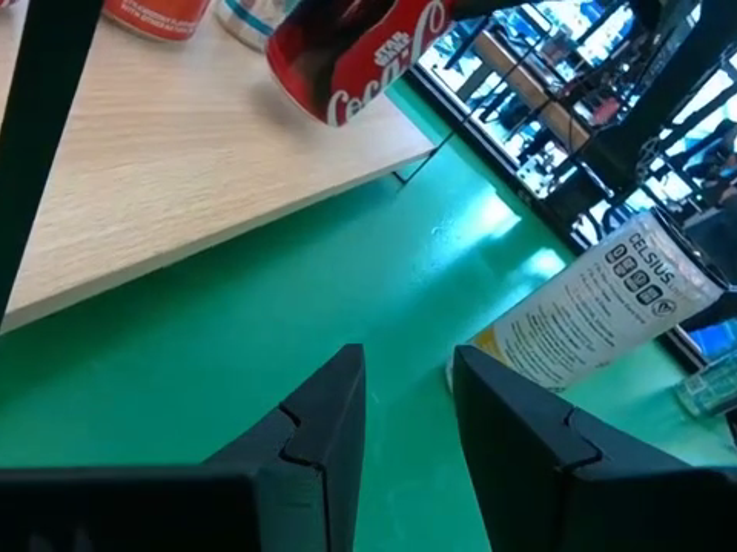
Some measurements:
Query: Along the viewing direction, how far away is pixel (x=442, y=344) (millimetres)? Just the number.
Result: 367
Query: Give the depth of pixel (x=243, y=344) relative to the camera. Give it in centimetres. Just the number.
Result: 24.8
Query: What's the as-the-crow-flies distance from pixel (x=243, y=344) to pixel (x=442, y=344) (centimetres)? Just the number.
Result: 16.8
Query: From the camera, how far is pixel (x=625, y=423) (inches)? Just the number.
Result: 19.1
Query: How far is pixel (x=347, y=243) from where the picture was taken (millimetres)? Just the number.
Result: 373
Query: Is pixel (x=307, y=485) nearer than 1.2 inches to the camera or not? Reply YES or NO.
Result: NO
